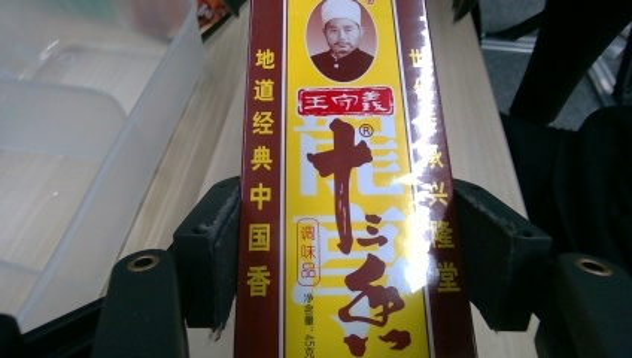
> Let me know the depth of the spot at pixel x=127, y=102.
It's about 23.2 cm away.
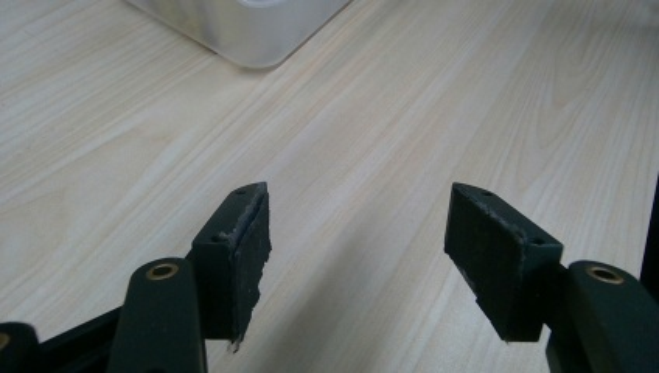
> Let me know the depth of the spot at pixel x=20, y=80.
It's about 18.6 cm away.
